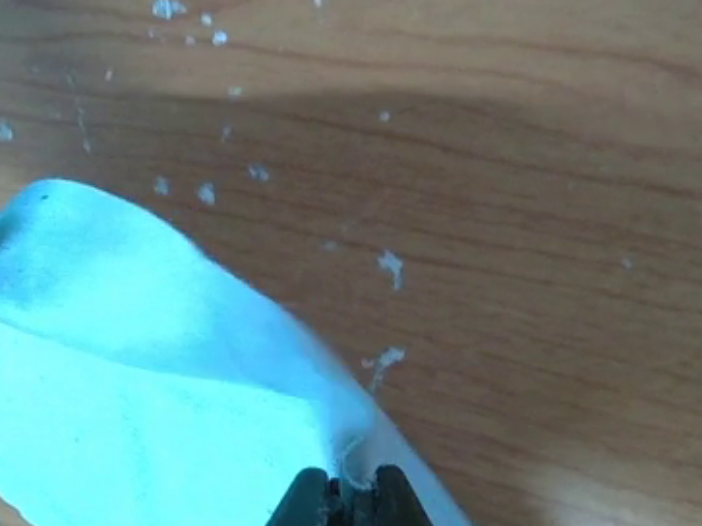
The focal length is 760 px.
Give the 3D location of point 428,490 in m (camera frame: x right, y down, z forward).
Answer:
(0.014, 0.041, 0.140)

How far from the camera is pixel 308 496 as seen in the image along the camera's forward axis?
0.271ft

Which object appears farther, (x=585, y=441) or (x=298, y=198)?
(x=298, y=198)

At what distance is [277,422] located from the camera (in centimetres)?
15.0

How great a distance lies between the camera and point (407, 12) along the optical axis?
0.14 meters

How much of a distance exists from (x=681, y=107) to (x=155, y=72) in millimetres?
109

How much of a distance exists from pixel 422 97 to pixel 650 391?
66 mm

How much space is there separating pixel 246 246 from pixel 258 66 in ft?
0.12

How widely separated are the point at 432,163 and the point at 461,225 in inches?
0.51

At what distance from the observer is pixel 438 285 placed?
0.14 meters

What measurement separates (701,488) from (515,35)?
0.271ft

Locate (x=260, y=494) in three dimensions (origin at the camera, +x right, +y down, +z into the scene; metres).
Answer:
(-0.018, 0.047, 0.154)

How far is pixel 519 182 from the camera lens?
0.443 feet

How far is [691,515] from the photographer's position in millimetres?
124

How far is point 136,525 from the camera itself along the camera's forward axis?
0.17m

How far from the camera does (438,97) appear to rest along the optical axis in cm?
14.1

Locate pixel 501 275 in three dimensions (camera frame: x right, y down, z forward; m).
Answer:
(0.027, 0.002, 0.137)

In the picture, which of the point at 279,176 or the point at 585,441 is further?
the point at 279,176

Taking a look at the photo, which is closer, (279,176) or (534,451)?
(534,451)

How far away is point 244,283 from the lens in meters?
0.16

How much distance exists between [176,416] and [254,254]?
0.04 meters
